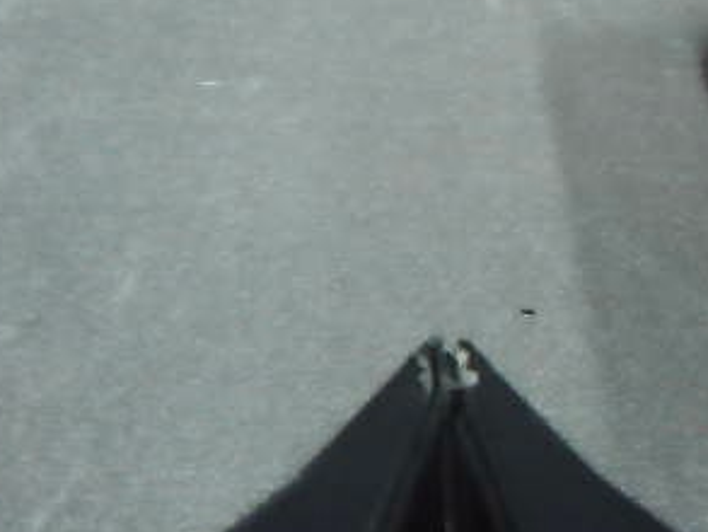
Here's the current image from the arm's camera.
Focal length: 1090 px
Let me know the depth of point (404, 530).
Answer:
9.9 centimeters
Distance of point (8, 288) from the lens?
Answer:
31.7 centimeters
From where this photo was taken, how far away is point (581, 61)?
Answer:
40.2 centimeters
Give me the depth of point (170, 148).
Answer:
36.6 centimeters
